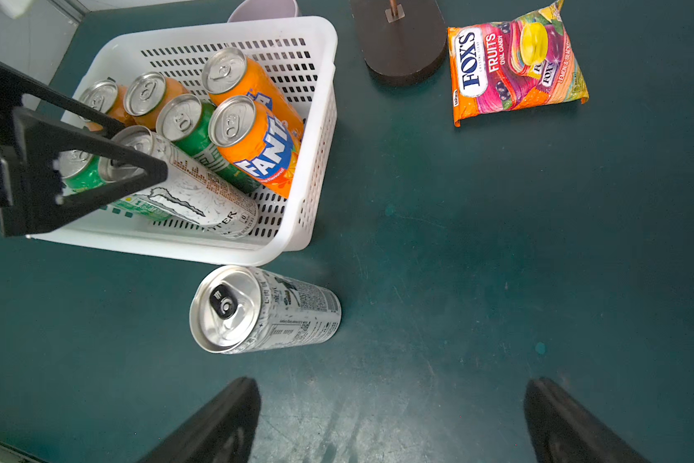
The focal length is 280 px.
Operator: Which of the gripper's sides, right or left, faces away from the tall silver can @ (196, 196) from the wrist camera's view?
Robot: right
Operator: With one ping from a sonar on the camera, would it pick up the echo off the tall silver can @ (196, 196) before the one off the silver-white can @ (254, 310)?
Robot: no
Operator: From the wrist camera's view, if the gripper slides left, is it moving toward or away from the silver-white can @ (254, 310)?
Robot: toward
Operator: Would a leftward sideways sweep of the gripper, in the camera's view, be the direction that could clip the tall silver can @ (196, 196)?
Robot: yes
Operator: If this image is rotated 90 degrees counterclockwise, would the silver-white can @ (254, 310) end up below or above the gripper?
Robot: below
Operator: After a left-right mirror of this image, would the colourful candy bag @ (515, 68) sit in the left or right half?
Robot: left
